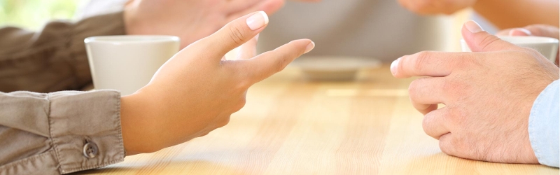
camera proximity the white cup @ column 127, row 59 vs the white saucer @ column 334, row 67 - The white cup
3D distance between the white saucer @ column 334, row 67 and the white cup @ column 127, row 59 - 36.4 centimeters
